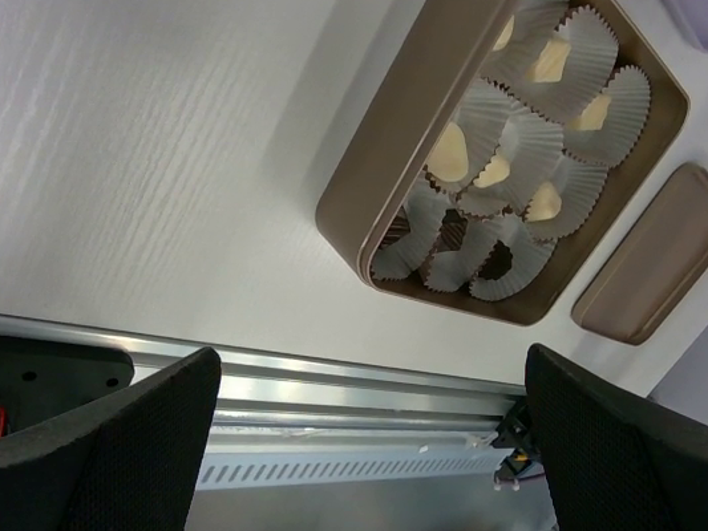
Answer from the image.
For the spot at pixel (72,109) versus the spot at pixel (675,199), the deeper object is the spot at pixel (675,199).
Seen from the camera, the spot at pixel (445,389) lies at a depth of 19.2 inches.
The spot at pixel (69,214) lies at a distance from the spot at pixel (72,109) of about 1.9 inches.
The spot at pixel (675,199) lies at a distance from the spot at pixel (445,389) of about 11.3 inches.
